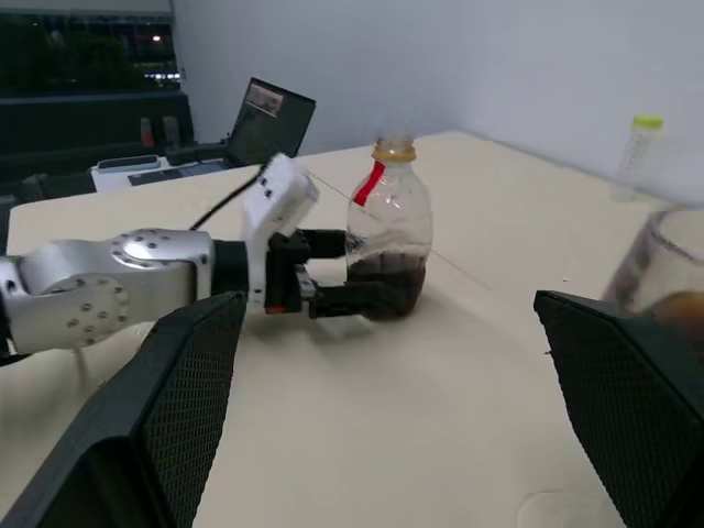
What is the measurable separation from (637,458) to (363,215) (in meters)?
0.276

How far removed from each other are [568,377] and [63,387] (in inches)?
12.90

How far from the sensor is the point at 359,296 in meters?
0.333

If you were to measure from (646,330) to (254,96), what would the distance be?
3.471 feet

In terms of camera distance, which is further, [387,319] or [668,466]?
[387,319]

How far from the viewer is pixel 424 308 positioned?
1.271 feet

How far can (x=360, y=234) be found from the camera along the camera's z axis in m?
0.341

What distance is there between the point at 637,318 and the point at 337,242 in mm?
307

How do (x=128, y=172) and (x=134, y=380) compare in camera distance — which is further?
(x=128, y=172)

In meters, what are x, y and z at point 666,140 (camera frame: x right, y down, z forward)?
(0.423, -0.165, 0.580)

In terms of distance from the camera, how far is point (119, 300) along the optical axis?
0.859ft

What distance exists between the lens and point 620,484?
71 mm

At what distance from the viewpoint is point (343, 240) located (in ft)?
1.224

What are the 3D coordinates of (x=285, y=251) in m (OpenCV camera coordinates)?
(-0.043, -0.008, 0.298)

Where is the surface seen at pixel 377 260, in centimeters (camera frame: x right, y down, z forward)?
(2.3, -0.3, 34.3)

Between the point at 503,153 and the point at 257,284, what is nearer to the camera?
the point at 257,284

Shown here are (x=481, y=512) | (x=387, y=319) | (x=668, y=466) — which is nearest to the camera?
(x=668, y=466)

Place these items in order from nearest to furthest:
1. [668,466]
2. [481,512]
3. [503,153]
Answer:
[668,466] < [481,512] < [503,153]

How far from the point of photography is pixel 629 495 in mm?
69

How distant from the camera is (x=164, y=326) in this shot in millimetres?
75

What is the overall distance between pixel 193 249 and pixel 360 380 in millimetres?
148

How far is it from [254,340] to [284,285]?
2.57 inches

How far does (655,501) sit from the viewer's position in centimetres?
6.4
